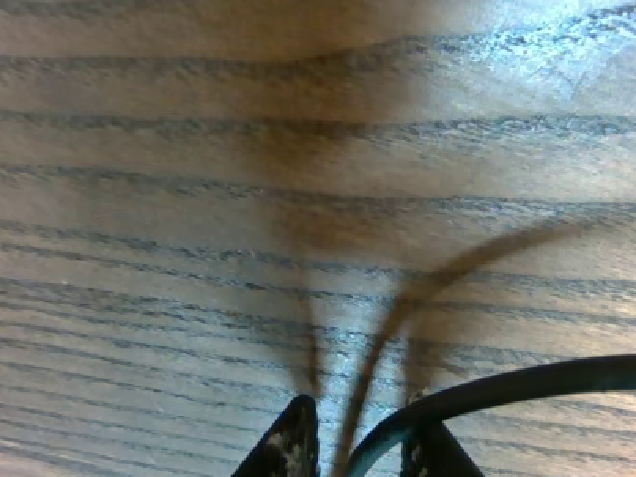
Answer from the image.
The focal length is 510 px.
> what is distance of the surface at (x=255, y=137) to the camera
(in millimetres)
82 mm
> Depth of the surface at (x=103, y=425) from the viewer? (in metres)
0.110 m
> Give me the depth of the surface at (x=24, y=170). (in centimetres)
8.8 cm
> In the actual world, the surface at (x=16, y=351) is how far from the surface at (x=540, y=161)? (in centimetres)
10.3 cm
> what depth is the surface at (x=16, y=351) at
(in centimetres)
10.4 cm
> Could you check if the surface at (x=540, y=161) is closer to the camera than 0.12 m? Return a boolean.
true
